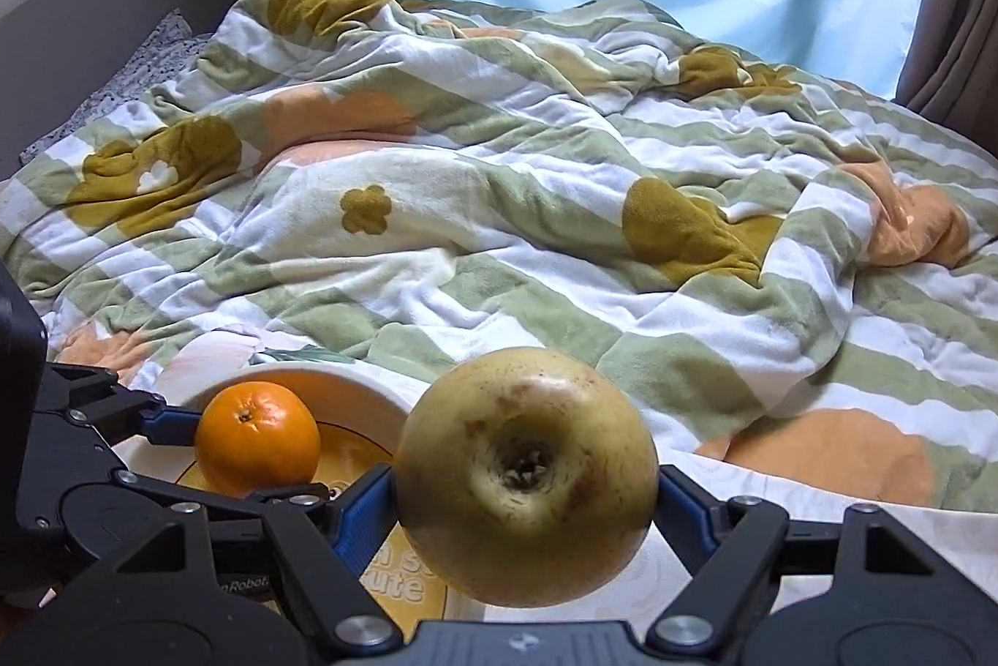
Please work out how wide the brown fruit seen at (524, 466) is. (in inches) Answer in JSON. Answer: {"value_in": 2.4}
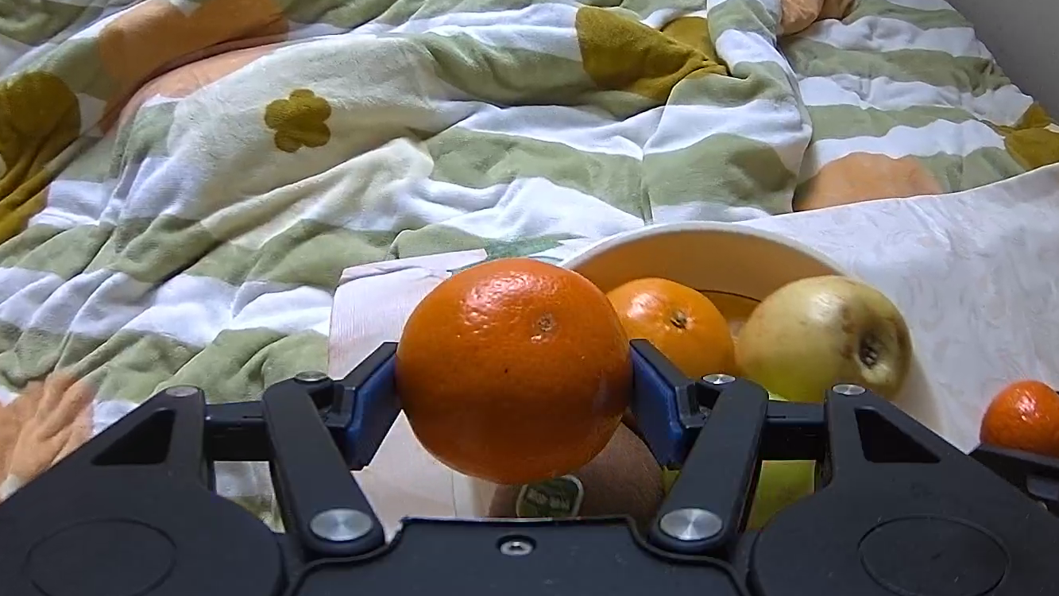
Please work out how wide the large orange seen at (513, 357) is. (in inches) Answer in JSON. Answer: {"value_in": 2.1}
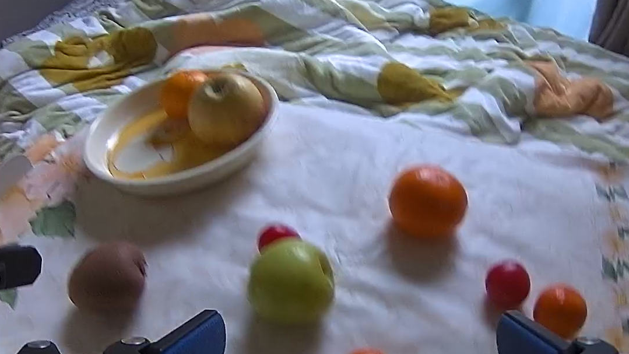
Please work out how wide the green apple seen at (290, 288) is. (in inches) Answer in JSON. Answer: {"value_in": 2.0}
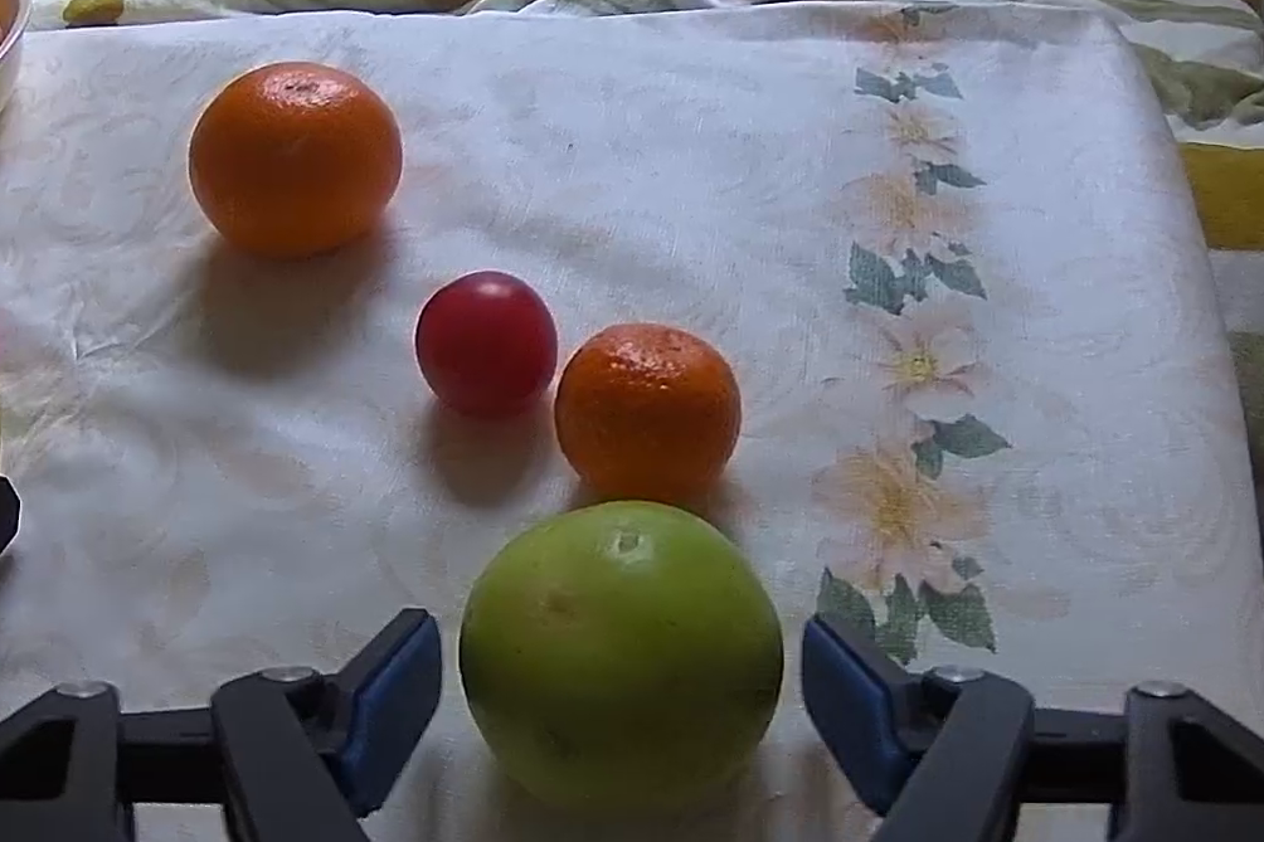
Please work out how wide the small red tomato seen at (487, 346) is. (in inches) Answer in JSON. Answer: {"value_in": 1.2}
